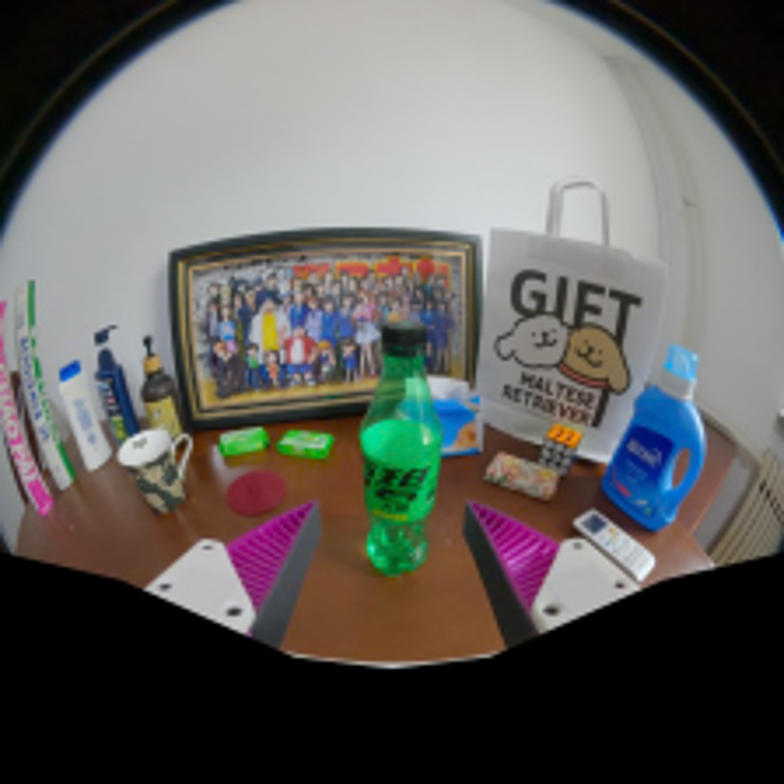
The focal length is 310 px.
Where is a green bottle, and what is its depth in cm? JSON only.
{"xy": [400, 435], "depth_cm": 20.7}
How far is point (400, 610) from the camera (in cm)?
23.7
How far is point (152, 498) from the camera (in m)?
0.294
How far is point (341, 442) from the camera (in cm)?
50.6
